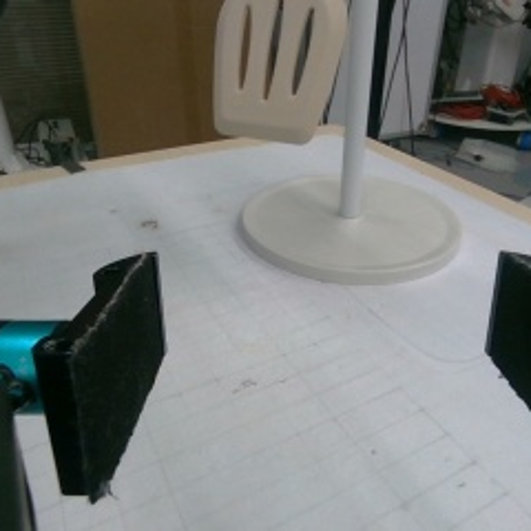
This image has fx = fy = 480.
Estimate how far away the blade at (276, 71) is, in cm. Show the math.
Actual size ≈ 7.4 cm
Opposite edges: (215, 71), (335, 71)
Size in the image = 335 - 215 = 120 px
Distance from the camera = focal length × actual size / size in the image = 480 × 7.4 / 120 = 29.6 cm
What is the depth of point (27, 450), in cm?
25.0
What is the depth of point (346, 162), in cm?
42.9
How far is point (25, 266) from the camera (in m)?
0.41
